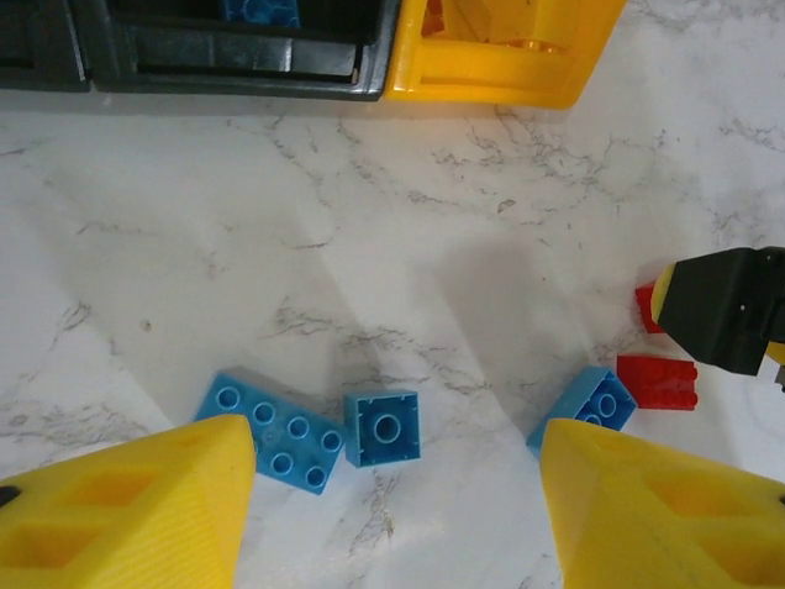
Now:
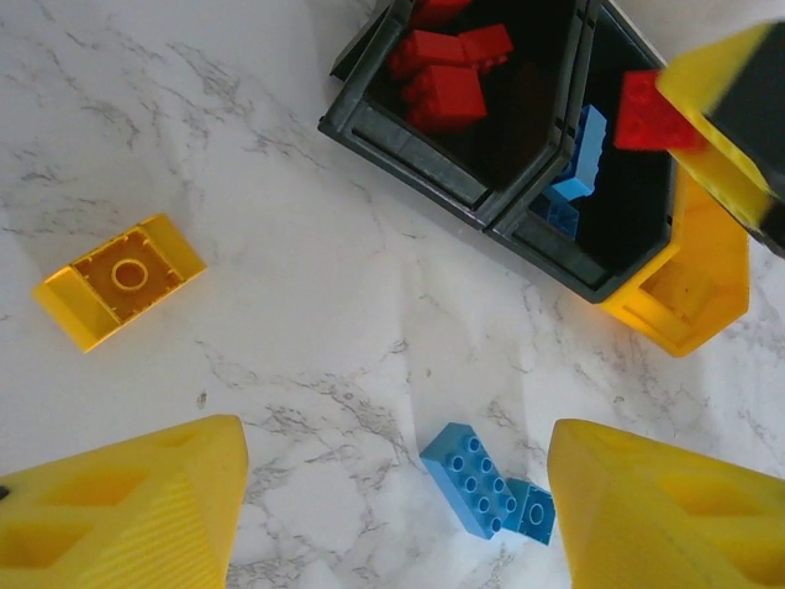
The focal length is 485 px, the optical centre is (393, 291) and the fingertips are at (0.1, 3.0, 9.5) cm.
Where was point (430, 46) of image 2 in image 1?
out of view
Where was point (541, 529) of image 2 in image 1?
[400, 444]
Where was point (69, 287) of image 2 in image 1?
out of view
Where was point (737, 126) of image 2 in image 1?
out of view
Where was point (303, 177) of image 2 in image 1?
out of view
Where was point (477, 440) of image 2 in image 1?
[231, 389]
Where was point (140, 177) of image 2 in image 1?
out of view
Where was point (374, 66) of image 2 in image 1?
out of view
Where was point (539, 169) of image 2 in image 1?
out of view
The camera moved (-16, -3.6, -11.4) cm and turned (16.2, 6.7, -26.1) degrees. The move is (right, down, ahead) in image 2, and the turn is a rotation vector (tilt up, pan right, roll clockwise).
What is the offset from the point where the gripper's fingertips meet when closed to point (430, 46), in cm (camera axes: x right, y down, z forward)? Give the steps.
In image 1: out of view, so can't triangulate
Depth by eye ≈ 29.4 cm
Right of the camera ≈ 2.3 cm
Down from the camera ≈ -15.0 cm
Offset = (right, down, depth) - fingertips = (2.3, -15.0, 29.4) - (0.1, 3.0, 9.5) = (2.2, -18.0, 19.9) cm
If I closed now, would that point be between the fingertips? no
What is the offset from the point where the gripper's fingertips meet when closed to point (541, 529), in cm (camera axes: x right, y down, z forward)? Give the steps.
In image 1: (400, 444)
Lens distortion: small
Without the rotation = (400, 444) rotated by (-16.2, -6.7, 26.1) degrees = (228, 584)
Disparity in x = 228 - 541 = -313 px
Pixels from centre = 228 - 393 = -165 px
Depth = (focal length * move right - pixels from centre * move ahead) / disparity = (485 * (-16) - (-165) * (-11.4)) / (-313) = (-7760 - 1881) / (-313) = -9641 / (-313) = 30.8 cm
Right of the camera = (x - centre x) * depth / focal length = (541 - 393) * 30.8 / 485 = 9.4 cm
Down from the camera = (y - centre y) * depth / focal length = (529 - 291) * 30.8 / 485 = 15.1 cm
Offset = (right, down, depth) - fingertips = (9.4, 15.1, 30.8) - (0.1, 3.0, 9.5) = (9.3, 12.1, 21.3) cm
If I closed now, would that point be between the fingertips? no
